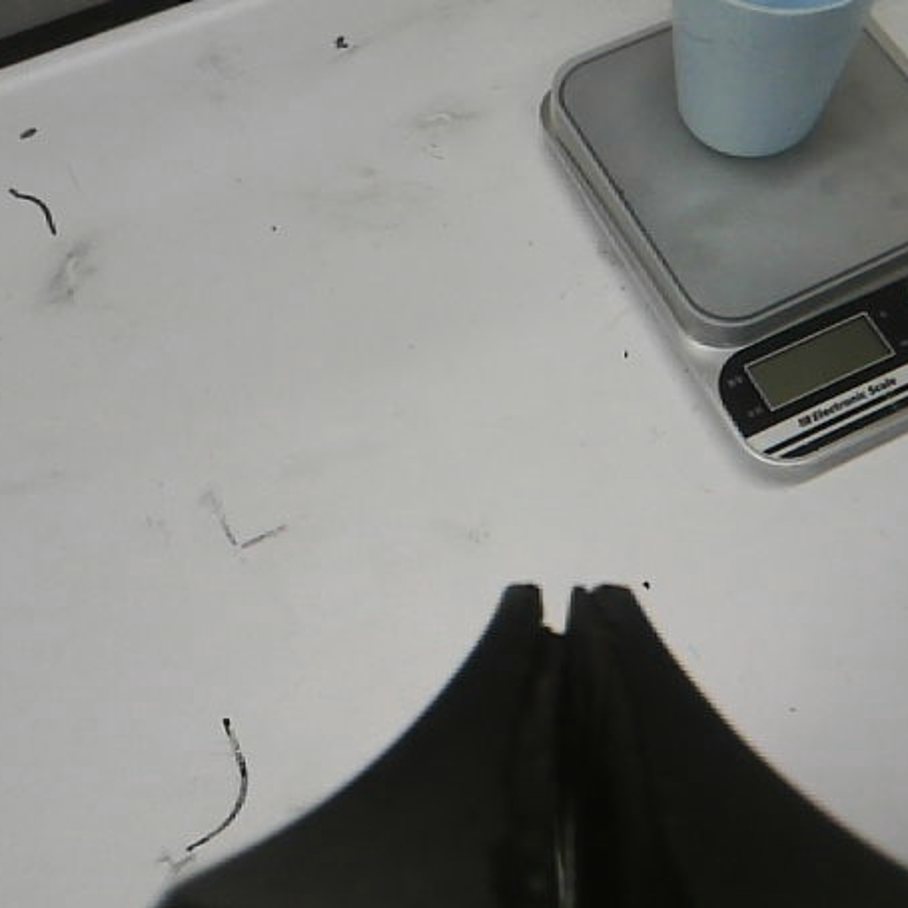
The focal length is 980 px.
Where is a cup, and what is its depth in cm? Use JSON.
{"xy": [761, 64], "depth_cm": 33.5}
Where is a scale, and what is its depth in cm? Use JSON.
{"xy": [845, 288], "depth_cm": 37.4}
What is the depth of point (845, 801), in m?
0.323
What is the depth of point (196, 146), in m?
0.446
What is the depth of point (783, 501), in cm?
36.8
